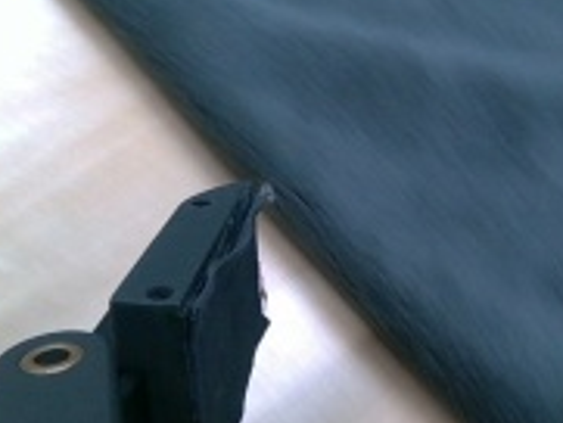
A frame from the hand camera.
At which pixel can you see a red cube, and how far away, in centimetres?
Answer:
can't see any red cube
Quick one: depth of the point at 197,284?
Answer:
8 centimeters
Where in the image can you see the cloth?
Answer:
483,51
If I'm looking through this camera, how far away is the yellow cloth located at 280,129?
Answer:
yellow cloth not visible
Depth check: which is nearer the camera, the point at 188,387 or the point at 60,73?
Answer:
the point at 188,387
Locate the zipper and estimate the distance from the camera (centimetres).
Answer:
zipper not visible
